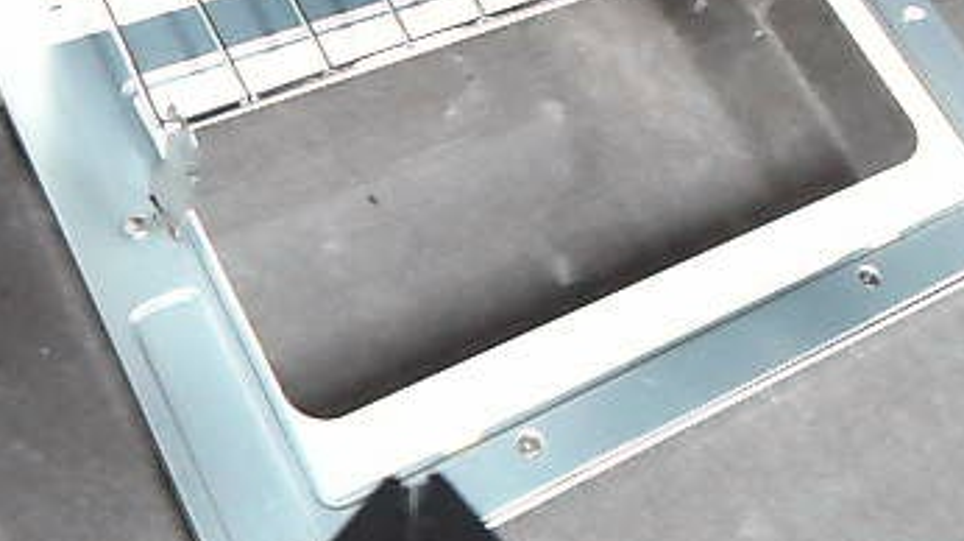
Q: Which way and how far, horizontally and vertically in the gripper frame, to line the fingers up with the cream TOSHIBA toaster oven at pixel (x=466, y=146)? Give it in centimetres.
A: 1.5 cm to the right, 5.4 cm down.
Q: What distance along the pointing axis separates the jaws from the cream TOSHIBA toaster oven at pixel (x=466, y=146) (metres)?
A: 0.285 m.
